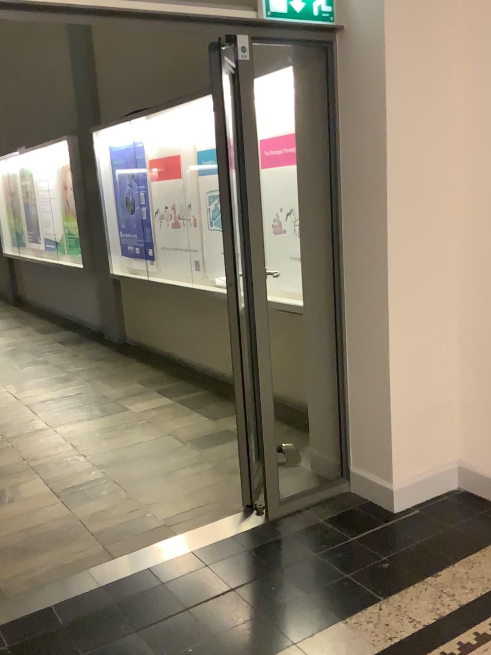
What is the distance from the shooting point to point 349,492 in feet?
10.9

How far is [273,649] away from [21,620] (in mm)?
952

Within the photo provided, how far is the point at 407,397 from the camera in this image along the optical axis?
309cm

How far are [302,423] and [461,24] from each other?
94.9 inches

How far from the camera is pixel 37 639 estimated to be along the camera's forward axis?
7.69 ft

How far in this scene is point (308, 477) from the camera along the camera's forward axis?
137 inches

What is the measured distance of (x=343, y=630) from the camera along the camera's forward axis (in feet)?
7.51

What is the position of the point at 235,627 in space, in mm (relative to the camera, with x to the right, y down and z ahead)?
(-36, 1053, 2343)

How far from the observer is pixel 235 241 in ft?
9.54

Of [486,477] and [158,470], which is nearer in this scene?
[486,477]

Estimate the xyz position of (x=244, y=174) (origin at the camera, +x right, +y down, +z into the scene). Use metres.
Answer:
(0.00, -0.66, 2.88)

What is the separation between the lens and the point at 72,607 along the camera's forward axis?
2.52m

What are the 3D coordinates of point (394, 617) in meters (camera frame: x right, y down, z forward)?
(0.52, 1.02, 2.34)

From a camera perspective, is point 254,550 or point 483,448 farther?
point 483,448

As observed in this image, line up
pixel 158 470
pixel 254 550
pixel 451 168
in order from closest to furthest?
1. pixel 254 550
2. pixel 451 168
3. pixel 158 470

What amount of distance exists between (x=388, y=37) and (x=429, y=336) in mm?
1321

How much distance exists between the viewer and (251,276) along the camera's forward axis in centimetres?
289

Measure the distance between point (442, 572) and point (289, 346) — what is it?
2.10 meters

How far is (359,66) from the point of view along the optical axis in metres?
2.85

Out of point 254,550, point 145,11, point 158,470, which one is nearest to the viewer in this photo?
point 145,11

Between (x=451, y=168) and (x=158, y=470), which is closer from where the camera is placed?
(x=451, y=168)

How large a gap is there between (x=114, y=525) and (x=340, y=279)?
159 centimetres

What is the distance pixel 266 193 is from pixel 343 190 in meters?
1.19
